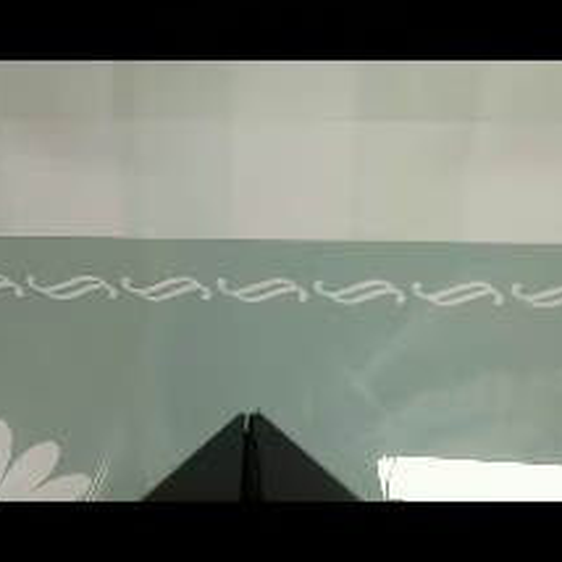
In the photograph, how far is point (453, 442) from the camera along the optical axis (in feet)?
0.863

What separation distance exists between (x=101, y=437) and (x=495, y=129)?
0.200 meters

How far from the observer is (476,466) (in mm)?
266

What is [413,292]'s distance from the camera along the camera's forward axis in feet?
0.788

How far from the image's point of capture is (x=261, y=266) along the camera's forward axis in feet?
0.772

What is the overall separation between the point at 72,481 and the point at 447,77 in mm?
226

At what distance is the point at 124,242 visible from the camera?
23.0 cm

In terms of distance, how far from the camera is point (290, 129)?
0.720ft

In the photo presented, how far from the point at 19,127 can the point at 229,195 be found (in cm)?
7.9

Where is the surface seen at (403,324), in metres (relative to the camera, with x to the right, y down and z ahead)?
(0.049, 0.017, 0.244)

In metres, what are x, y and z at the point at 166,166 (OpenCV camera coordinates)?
(-0.042, -0.042, 0.222)

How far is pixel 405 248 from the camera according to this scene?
0.770 ft

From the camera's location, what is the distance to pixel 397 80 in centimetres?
21.4

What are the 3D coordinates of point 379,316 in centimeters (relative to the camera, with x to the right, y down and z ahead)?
(3.9, 1.4, 24.3)

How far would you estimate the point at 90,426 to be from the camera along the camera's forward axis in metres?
0.255

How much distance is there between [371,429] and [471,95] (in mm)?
138

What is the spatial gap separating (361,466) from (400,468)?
17 mm

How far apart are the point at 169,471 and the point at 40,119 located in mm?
156
